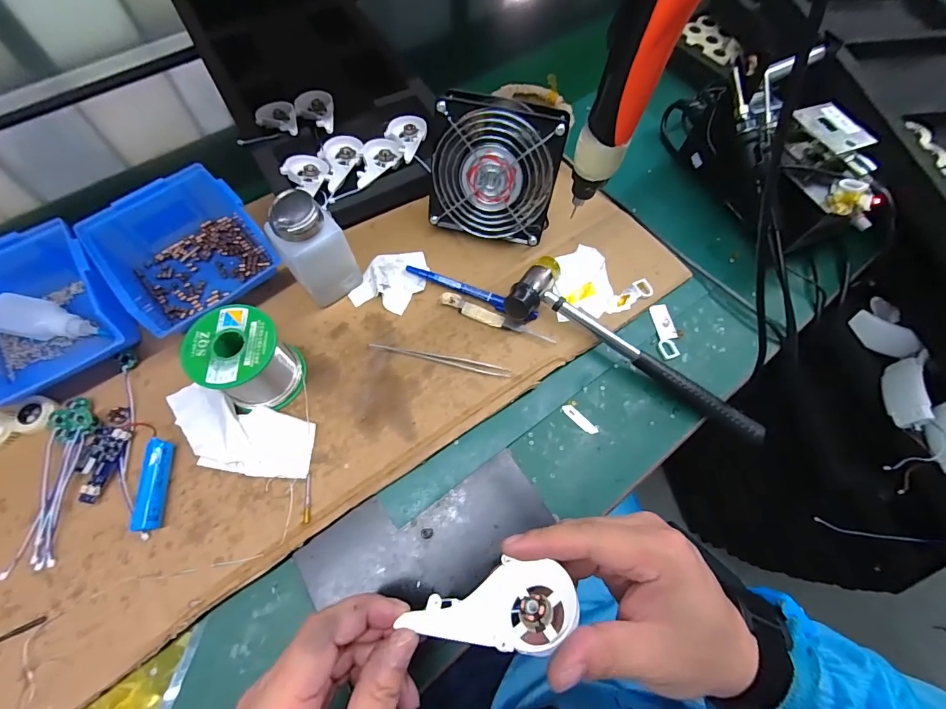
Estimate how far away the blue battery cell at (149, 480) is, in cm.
33.0
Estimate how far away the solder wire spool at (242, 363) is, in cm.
34.4
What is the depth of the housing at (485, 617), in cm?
22.1
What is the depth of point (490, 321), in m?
0.401
